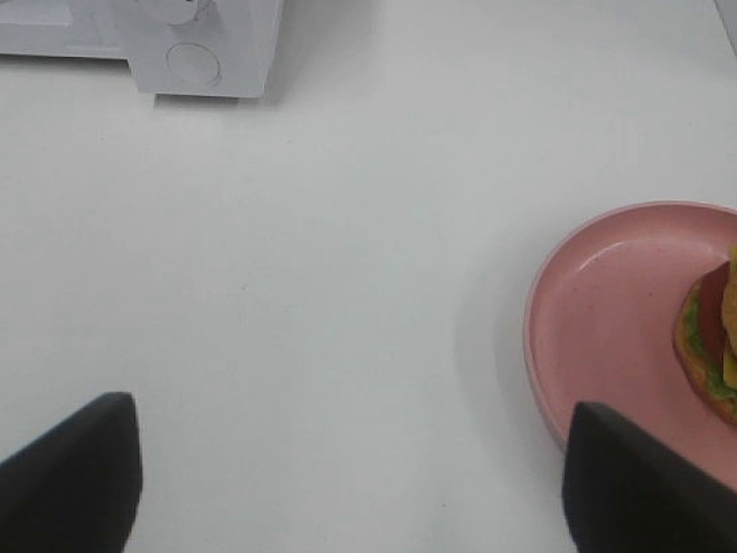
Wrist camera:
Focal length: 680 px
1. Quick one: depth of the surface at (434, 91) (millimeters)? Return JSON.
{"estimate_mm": 511}
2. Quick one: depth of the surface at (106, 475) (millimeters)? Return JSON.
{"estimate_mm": 101}
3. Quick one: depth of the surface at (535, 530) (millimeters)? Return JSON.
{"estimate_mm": 343}
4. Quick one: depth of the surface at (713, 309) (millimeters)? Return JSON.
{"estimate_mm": 369}
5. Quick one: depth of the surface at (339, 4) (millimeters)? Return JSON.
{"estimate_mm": 566}
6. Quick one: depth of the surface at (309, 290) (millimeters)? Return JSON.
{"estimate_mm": 417}
